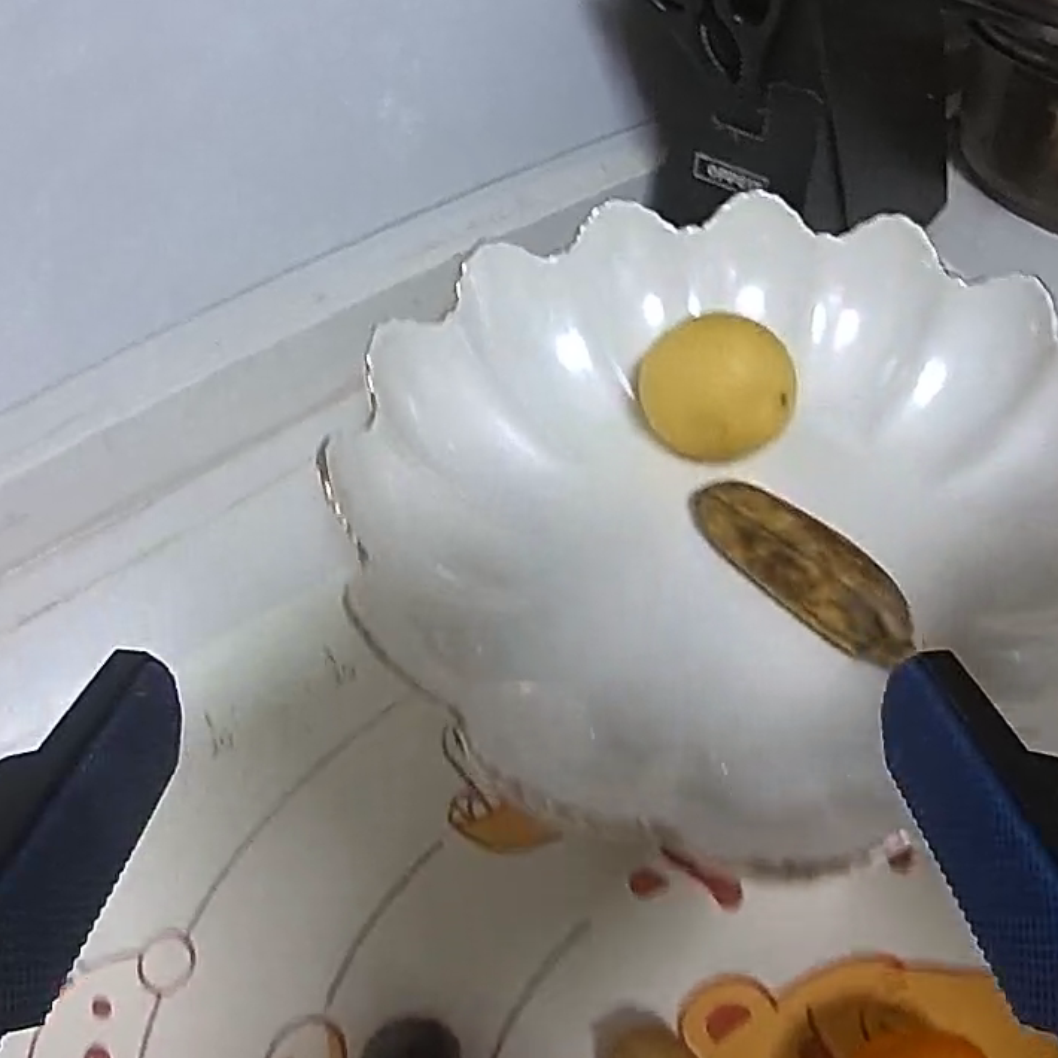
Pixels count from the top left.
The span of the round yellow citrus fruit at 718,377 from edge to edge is 6.1 centimeters.
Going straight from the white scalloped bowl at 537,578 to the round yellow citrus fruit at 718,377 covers 10.3 centimeters.
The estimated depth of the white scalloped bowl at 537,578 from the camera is 31.7 centimeters.
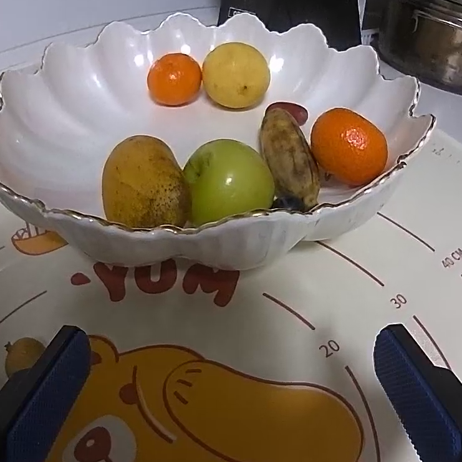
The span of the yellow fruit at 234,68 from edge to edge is 5.3 centimeters.
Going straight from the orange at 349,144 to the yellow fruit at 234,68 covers 12.4 centimeters.
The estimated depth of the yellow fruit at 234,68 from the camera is 27.9 centimeters.
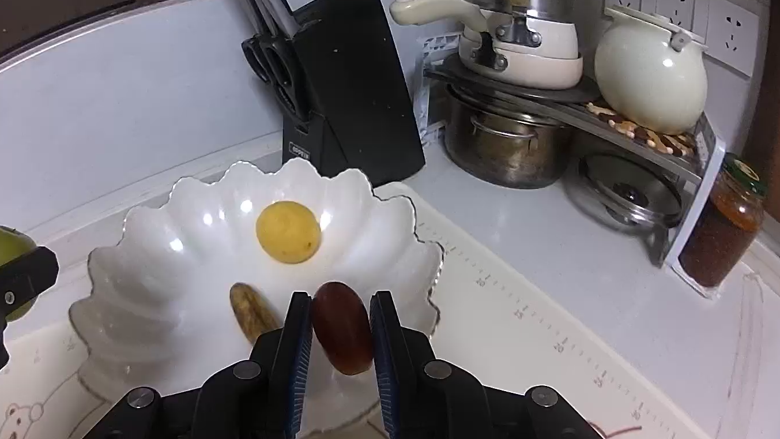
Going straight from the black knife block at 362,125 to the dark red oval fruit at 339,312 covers 27.7 centimeters.
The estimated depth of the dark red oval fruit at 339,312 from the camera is 11.6 centimeters.
